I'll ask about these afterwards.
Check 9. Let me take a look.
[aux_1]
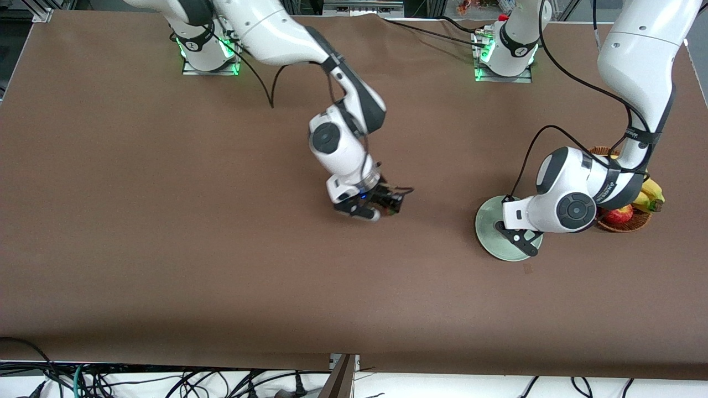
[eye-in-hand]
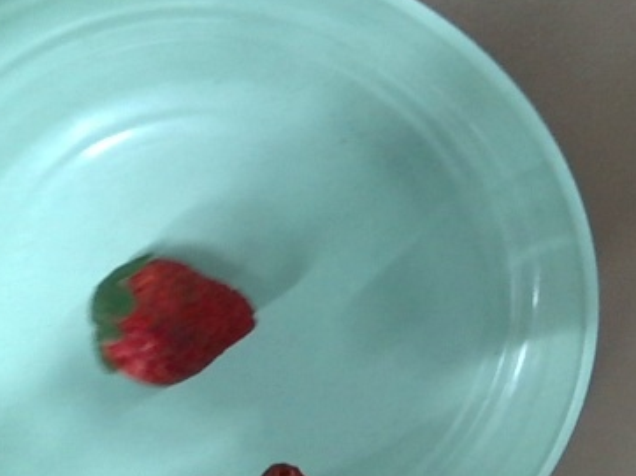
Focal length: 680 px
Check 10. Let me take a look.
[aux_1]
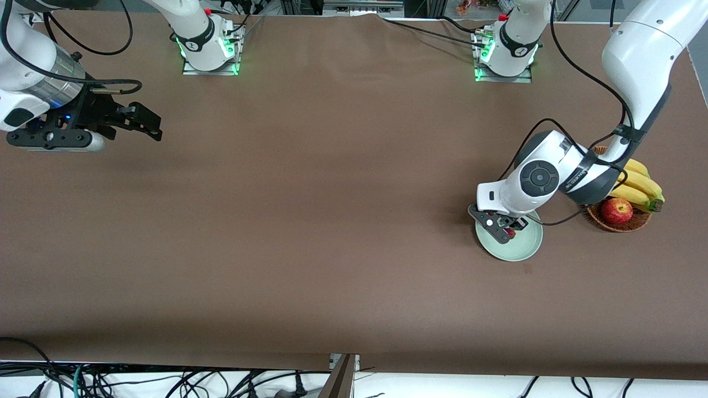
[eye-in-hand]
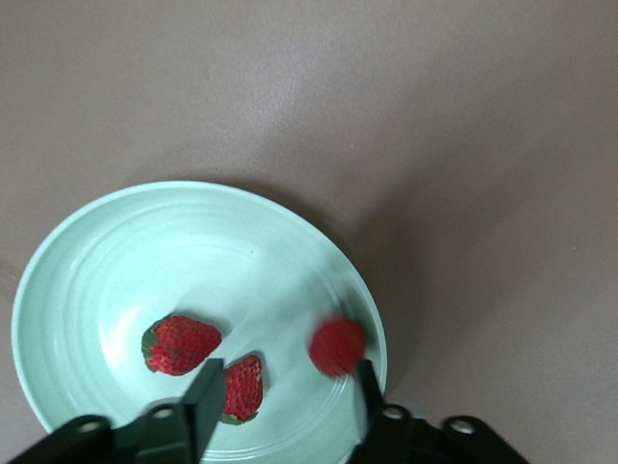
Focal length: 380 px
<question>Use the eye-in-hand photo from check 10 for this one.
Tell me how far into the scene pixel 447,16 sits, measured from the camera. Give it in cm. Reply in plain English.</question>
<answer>Pixel 447,16 sits 17 centimetres from the camera.</answer>
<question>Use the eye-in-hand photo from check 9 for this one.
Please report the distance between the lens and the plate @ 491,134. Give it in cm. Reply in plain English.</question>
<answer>The plate @ 491,134 lies at roughly 17 centimetres from the camera.</answer>
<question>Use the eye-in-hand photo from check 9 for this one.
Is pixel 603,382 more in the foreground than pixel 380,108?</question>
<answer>no</answer>
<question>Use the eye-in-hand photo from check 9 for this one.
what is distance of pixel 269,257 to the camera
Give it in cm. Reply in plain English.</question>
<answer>The distance between the lens and pixel 269,257 is 18 centimetres.</answer>
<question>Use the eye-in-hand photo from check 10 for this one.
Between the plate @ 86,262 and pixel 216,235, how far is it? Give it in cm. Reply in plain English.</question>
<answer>The distance separating pixel 216,235 and the plate @ 86,262 is roughly 7 centimetres.</answer>
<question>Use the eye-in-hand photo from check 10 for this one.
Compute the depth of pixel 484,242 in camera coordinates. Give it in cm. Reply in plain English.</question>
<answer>The image puts pixel 484,242 at a depth of 20 centimetres.</answer>
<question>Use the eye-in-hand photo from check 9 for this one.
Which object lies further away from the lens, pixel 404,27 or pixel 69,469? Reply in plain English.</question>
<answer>Of pixel 404,27 and pixel 69,469, the more distant from the viewpoint is pixel 69,469.</answer>
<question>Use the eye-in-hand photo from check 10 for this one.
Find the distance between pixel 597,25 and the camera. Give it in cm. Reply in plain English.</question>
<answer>The camera is separated from pixel 597,25 by 17 centimetres.</answer>
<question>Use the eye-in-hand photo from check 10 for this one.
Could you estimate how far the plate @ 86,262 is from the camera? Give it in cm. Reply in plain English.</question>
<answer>The image puts the plate @ 86,262 at a depth of 20 centimetres.</answer>
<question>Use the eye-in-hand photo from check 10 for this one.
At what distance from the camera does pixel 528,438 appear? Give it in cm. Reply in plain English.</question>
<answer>Relative to the camera, pixel 528,438 sits at a depth of 23 centimetres.</answer>
